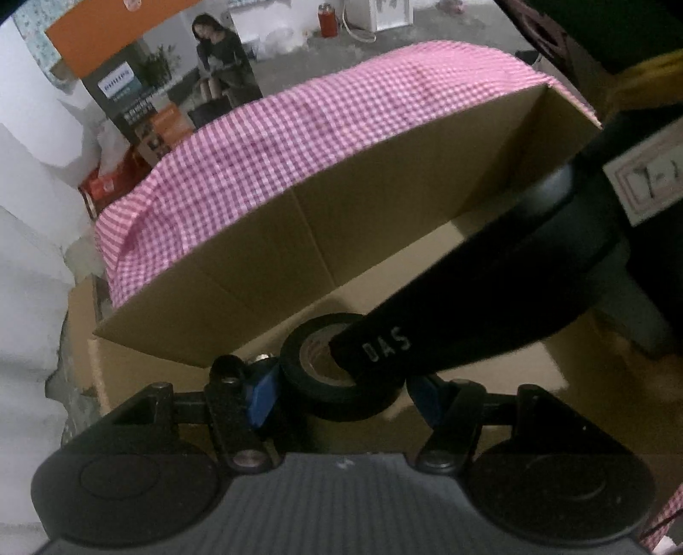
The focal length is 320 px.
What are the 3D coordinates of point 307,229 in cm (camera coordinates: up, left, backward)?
(3.3, 2.0, -16.5)

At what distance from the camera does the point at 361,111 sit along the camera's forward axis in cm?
28.4

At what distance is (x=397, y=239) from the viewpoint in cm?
22.1

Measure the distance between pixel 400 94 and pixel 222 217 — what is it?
22.1cm

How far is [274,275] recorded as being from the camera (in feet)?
0.593

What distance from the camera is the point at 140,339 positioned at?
5.93 inches

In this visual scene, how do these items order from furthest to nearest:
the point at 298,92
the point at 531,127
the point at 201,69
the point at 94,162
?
the point at 94,162 → the point at 201,69 → the point at 298,92 → the point at 531,127

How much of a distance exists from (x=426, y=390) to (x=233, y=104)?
104.6 cm

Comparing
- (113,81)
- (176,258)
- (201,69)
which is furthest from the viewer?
(201,69)

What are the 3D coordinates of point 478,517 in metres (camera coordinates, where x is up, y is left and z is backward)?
(-0.038, -0.023, -0.041)

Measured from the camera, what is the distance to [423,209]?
0.674ft

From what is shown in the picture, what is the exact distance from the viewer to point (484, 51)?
323mm

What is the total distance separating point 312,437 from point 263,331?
0.082 metres

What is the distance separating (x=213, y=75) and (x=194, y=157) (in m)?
0.718

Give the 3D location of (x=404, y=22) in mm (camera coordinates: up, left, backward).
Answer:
(1363, -302, -1168)

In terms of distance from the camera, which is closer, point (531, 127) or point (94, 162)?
point (531, 127)

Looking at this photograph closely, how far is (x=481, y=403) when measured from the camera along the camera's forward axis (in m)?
0.087

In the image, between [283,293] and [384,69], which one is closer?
[283,293]

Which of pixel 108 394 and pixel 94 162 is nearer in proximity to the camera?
pixel 108 394

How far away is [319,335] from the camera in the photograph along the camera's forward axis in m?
0.161

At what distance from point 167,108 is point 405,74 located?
78.1 cm

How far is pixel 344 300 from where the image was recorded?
0.747ft

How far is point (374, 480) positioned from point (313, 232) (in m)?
0.134
